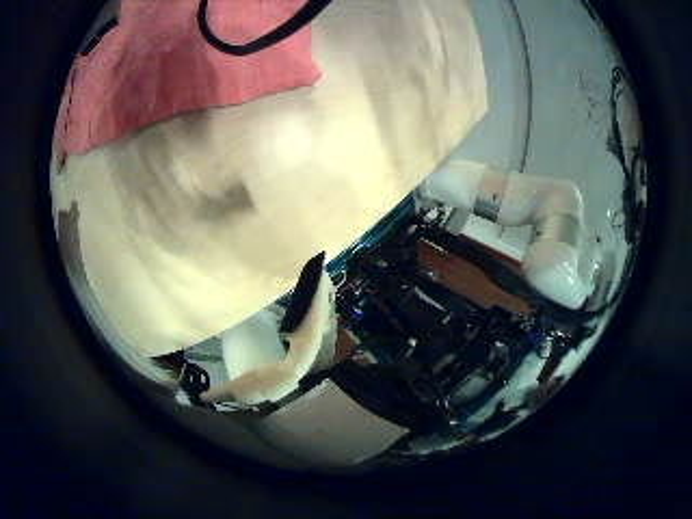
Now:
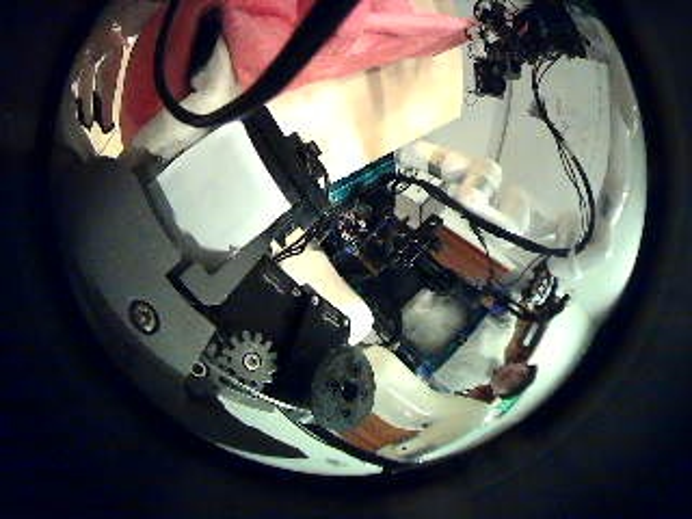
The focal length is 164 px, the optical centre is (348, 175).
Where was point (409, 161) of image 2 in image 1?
[440, 197]
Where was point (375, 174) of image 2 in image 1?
[386, 228]
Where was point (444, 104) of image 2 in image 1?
[472, 95]
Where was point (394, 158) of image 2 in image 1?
[414, 195]
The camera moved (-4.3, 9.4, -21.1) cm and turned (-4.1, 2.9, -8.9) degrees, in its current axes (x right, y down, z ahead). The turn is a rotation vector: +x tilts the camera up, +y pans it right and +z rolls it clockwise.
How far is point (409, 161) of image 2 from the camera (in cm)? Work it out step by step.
Same point in image 1: (440, 197)
Lens distortion: too large to triangulate
Estimated depth ≈ 51.2 cm
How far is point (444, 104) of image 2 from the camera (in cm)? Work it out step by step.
Same point in image 1: (472, 95)
Lens distortion: too large to triangulate
Estimated depth ≈ 52.2 cm
